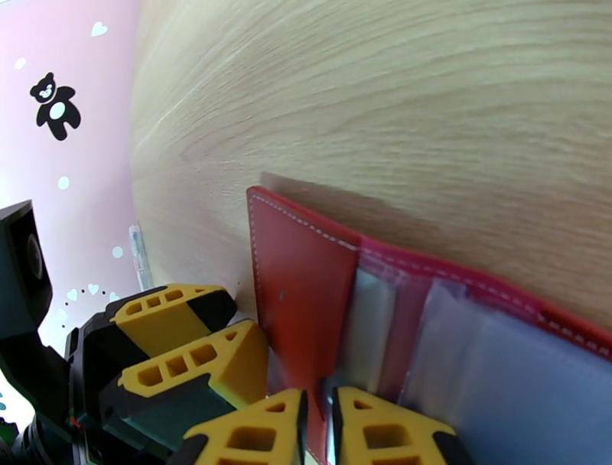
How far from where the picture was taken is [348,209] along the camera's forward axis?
8.6cm

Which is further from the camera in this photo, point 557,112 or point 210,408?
point 210,408

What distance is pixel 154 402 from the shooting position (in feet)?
0.279

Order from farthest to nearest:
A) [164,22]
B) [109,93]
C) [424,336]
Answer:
[109,93] > [164,22] > [424,336]

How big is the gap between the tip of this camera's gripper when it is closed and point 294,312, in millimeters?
33

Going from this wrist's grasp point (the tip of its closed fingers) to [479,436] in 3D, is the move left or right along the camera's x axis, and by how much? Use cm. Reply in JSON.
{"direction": "right", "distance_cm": 3.5}

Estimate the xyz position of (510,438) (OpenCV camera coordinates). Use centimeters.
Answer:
(4.2, 4.3, 4.9)

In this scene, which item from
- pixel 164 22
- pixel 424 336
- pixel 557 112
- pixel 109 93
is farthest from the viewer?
pixel 109 93

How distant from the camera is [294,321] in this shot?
0.363ft

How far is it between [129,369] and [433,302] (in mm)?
108

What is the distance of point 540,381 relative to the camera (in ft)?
0.146

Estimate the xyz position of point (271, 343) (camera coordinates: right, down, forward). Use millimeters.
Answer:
(-19, 44, 133)

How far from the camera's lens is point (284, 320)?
4.62 inches

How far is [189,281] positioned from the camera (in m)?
0.234

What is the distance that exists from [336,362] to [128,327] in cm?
10.6

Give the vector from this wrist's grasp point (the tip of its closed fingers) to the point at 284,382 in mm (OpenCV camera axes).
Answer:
(-16, 13, 40)

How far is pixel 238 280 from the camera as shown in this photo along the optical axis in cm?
15.5

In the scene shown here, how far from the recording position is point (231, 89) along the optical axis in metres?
0.128

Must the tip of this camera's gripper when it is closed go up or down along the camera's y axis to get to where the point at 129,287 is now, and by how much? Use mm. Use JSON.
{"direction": "down", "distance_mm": 42}

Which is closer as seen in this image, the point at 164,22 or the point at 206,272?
the point at 206,272

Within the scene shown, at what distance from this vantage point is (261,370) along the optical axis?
12.3 centimetres

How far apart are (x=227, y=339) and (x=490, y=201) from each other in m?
0.106

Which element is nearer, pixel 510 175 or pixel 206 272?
pixel 510 175

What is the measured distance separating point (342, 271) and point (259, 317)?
6.7 cm

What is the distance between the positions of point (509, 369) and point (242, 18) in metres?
0.154

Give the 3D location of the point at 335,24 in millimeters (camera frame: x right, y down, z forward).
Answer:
(5, -61, 75)

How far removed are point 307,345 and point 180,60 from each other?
0.202 metres
